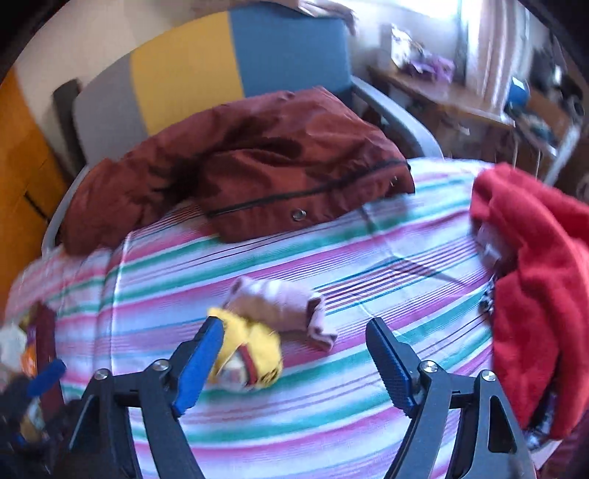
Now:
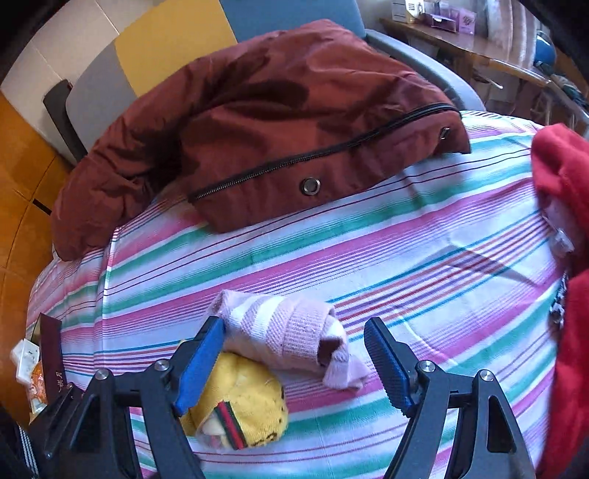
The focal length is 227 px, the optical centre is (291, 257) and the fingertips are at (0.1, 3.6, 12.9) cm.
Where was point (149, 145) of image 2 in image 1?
[176, 167]
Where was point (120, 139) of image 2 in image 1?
[153, 156]
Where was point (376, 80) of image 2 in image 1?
[350, 142]
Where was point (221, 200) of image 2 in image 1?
[233, 219]
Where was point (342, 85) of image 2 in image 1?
[326, 145]
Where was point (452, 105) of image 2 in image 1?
[405, 159]
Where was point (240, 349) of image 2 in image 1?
[251, 314]
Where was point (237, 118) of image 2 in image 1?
[251, 160]
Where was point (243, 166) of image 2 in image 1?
[253, 196]
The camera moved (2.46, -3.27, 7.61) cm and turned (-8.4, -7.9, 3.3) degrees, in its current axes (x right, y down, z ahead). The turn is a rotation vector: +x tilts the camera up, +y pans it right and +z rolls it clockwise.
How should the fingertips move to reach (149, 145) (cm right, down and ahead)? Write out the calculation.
Match in image 1: (176, 167)
Lens distortion: too large to triangulate
Estimated depth ≈ 19.1 cm
Right of the camera ≈ -15.6 cm
Down from the camera ≈ -12.3 cm
Offset = (right, down, depth) − fingertips = (-15.6, -12.3, 19.1) − (0.1, 3.6, 12.9) = (-15.7, -15.9, 6.2) cm
Would the fingertips close on that exact spot? no
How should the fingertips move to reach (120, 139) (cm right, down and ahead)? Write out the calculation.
Match in image 1: (153, 156)
Lens distortion: too large to triangulate
Estimated depth ≈ 16.8 cm
Right of the camera ≈ -18.5 cm
Down from the camera ≈ -12.9 cm
Offset = (right, down, depth) − fingertips = (-18.5, -12.9, 16.8) − (0.1, 3.6, 12.9) = (-18.6, -16.5, 3.9) cm
Would the fingertips close on that exact spot? no
